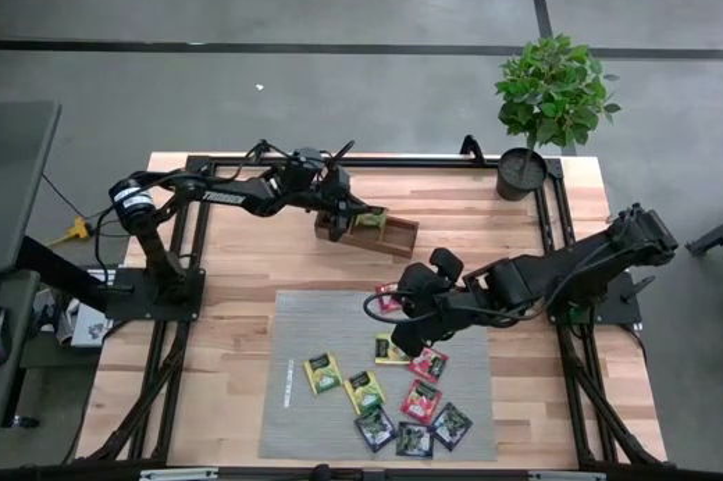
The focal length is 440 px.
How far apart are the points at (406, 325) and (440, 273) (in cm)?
12.0
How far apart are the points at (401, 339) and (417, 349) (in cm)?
3.8
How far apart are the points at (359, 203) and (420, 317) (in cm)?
42.8
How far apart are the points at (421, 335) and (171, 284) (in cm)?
53.2
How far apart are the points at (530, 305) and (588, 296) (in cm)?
35.8
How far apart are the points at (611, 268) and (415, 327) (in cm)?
37.5
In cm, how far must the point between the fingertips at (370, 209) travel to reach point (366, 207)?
1.8
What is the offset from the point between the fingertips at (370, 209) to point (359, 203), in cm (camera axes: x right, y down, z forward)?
-2.5, -1.2, -1.5
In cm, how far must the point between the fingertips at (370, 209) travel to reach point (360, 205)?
3.2
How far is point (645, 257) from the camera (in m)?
0.642
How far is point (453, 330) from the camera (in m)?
0.597
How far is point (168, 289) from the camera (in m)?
0.910
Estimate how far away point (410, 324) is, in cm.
70.1
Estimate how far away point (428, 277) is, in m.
0.695
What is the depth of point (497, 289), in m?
0.615
